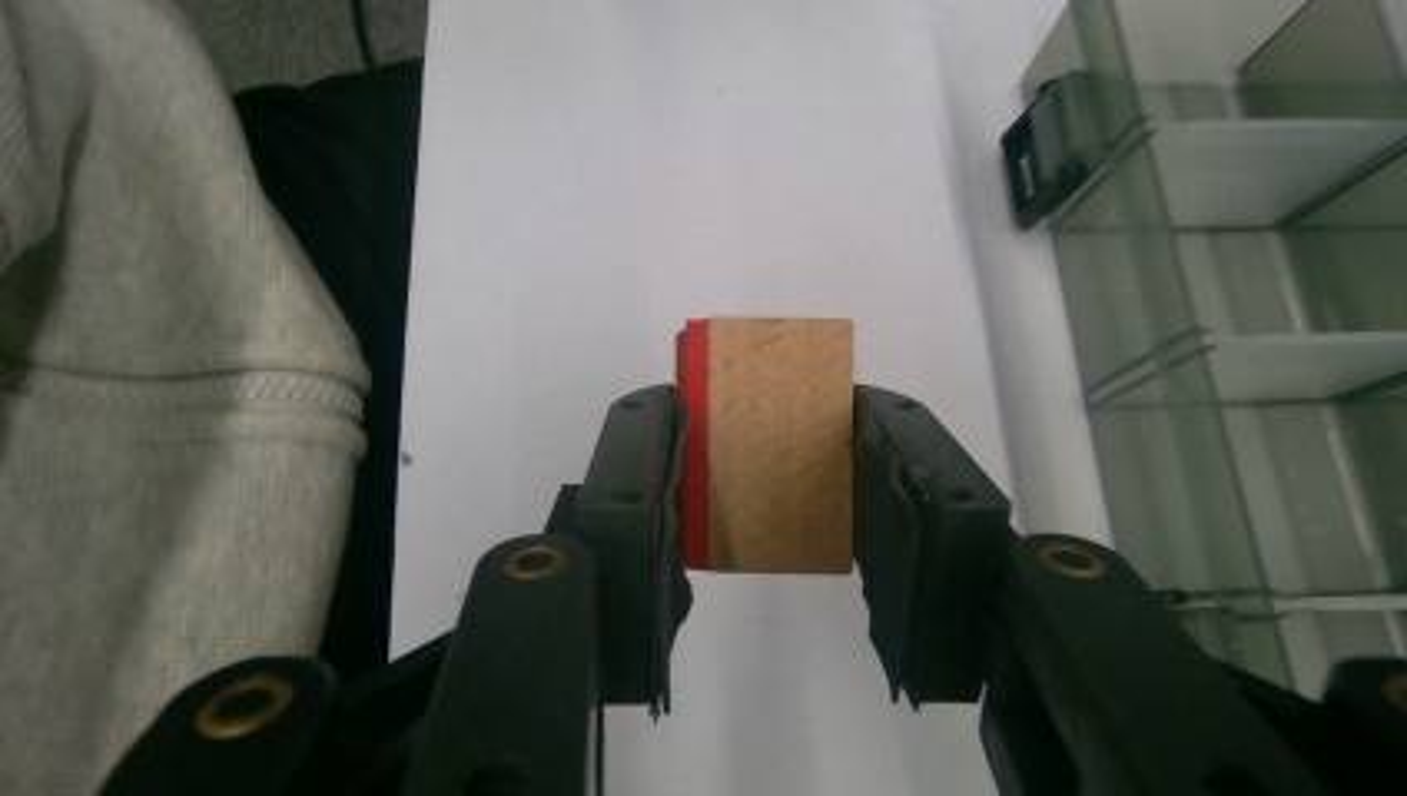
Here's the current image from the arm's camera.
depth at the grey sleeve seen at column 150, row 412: 18 centimetres.
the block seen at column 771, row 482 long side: 3 centimetres.
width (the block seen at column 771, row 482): 2 centimetres.
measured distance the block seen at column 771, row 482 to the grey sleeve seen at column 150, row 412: 17 centimetres.
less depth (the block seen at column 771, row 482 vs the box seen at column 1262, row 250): The block.
